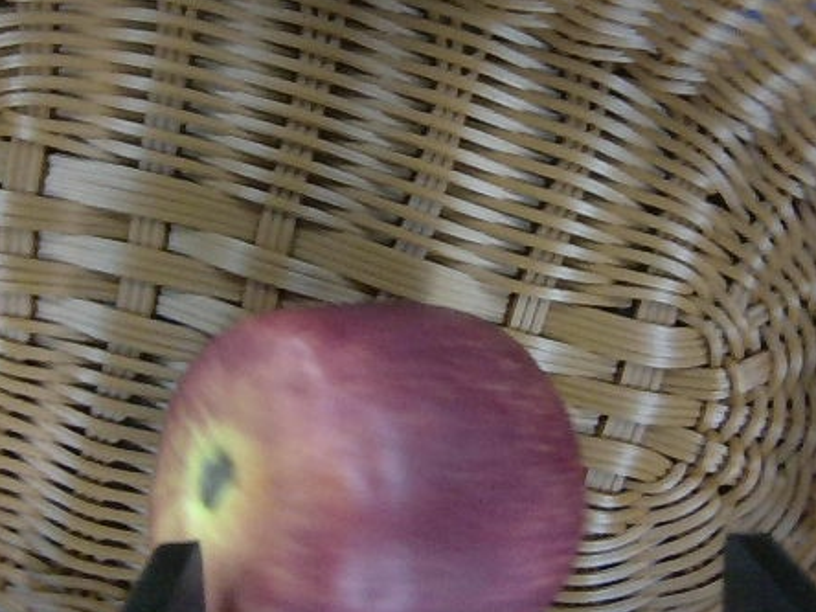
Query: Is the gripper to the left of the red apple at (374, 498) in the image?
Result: no
